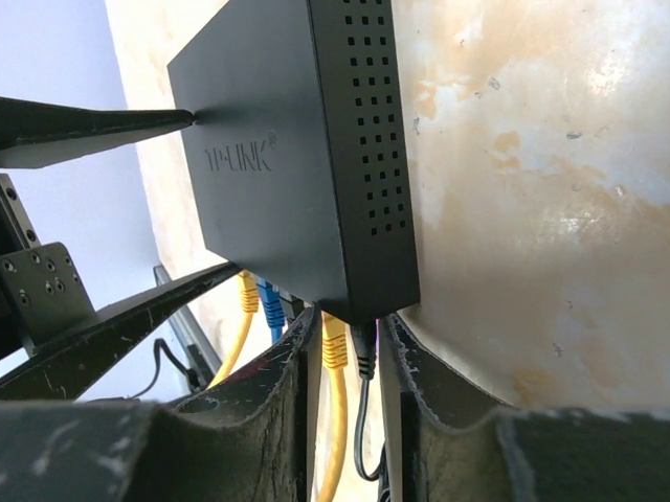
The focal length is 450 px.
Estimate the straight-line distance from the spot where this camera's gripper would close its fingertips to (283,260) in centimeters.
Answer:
3.3

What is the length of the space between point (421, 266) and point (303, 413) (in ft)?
0.19

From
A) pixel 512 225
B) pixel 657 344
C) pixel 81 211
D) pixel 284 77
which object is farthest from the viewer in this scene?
pixel 81 211

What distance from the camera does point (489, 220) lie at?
0.11 meters

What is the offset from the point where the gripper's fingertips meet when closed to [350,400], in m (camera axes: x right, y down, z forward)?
(0.001, 0.044, 0.051)

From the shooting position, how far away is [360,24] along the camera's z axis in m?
0.12

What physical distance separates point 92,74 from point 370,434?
592 mm

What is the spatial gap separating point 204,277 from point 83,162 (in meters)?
0.51

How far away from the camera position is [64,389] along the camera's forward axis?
0.543ft

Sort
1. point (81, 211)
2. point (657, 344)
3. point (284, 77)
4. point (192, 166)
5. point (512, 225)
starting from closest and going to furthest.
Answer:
point (657, 344)
point (512, 225)
point (284, 77)
point (192, 166)
point (81, 211)

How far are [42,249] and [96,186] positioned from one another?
1.567ft

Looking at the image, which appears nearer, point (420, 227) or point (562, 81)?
point (562, 81)

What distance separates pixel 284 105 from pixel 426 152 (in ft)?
0.14

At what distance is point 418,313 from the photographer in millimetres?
142

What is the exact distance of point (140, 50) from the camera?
16.42 inches

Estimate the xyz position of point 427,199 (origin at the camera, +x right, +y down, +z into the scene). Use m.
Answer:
(0.026, -0.014, 0.126)

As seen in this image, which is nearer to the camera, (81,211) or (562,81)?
(562,81)

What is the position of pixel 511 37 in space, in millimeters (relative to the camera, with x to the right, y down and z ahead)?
(36, -44, 91)

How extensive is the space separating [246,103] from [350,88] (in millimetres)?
53

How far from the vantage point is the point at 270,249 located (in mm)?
171

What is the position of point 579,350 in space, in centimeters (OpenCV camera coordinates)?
(5.3, 2.2, 9.4)

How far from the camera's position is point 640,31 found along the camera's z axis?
0.229 ft

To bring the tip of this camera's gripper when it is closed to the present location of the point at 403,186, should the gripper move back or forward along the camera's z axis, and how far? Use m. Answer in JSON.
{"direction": "back", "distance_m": 0.020}

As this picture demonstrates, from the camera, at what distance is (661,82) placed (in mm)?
69

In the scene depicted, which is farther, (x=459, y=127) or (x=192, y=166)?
(x=192, y=166)

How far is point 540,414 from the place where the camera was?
1.31 inches

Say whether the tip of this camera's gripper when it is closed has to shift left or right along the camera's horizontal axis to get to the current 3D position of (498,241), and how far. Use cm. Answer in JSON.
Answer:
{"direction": "right", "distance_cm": 3.4}
